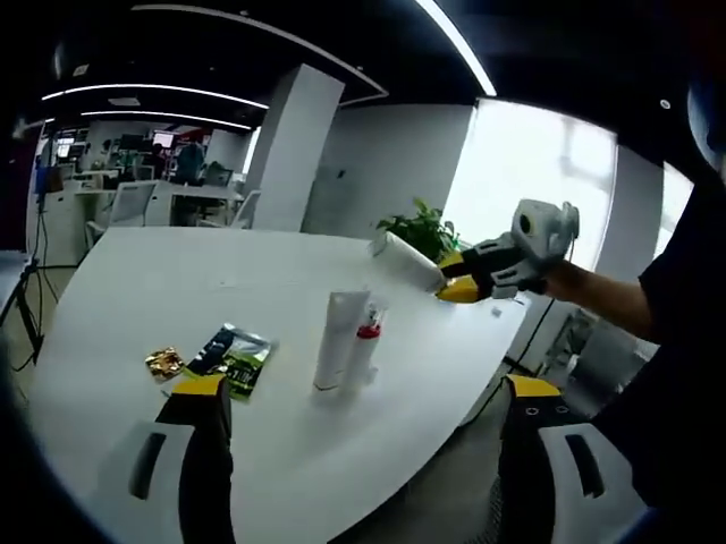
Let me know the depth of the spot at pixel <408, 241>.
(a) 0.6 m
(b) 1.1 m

b

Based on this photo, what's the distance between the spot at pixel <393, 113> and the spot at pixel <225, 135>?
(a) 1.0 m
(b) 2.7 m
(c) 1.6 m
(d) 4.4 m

d

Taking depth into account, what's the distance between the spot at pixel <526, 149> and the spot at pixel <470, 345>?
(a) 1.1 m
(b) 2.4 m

b

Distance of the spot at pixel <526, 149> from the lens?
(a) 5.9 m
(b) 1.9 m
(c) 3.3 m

b

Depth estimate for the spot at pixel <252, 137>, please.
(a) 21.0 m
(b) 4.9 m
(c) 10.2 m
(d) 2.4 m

b

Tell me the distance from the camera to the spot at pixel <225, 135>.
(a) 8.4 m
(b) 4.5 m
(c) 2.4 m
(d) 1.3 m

b

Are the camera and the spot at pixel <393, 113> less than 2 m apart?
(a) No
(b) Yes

a

